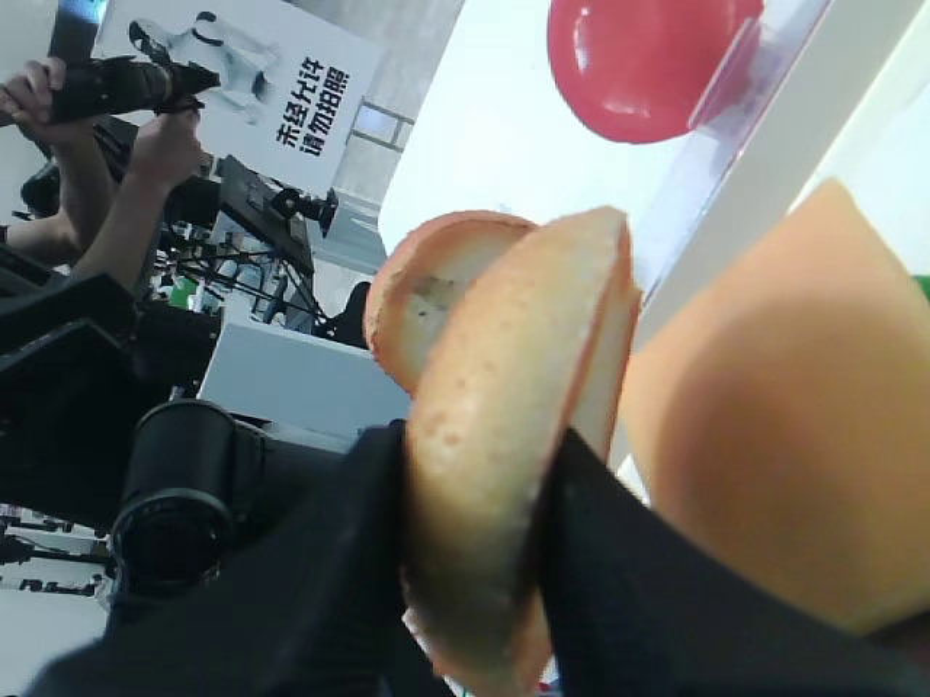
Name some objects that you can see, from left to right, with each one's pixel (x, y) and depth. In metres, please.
- white sign: [286, 102]; 2.753 m
- red plastic bowl: [635, 71]; 0.254 m

